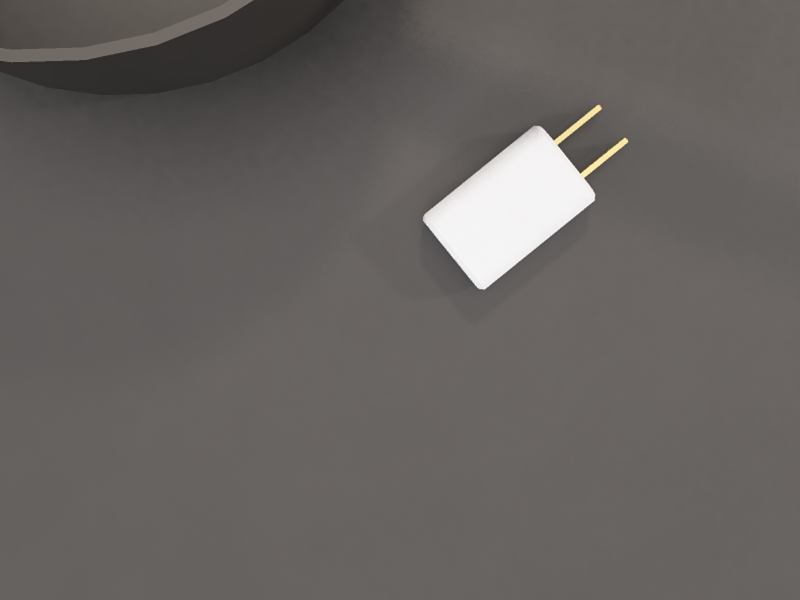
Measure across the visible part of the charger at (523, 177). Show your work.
Actual size ≈ 2.8 cm
Endpoints: (502, 151), (561, 225)
Size in pixels = √((561 − 502)² + (225 − 151)²) = 95 px
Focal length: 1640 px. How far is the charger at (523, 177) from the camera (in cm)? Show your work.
Distance = focal length × actual size ÷ size in pixels = 1640 × 2.8 ÷ 95 = 48.3 cm
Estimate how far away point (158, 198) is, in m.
0.503
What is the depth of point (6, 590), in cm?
50.7
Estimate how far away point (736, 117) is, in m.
0.502
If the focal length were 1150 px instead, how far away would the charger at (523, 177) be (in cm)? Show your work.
Distance = focal length × actual size ÷ size in pixels = 1150 × 2.8 ÷ 95 = 33.9 cm
